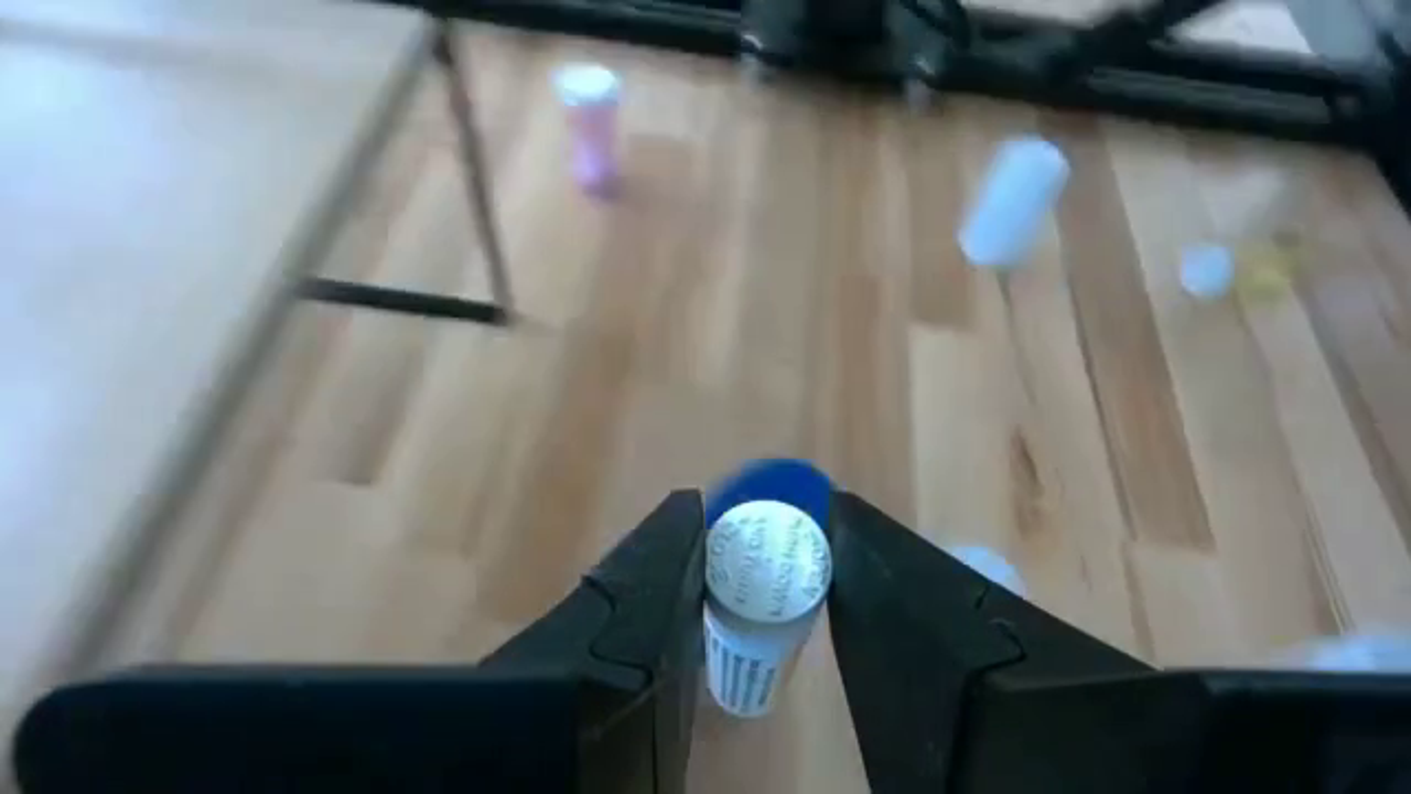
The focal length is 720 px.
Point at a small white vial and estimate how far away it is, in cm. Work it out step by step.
Location: (1026, 177)
Endpoints: (982, 265), (1044, 141)
Apparent size = √((1044 - 982)² + (265 - 141)²) = 139 px
Physical size ≈ 6.8 cm
Distance from the camera = focal length · physical size / apparent size = 720 · 6.8 / 139 = 35.2 cm
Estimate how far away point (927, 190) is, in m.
0.417
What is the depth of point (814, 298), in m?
0.366
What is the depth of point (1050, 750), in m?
0.051
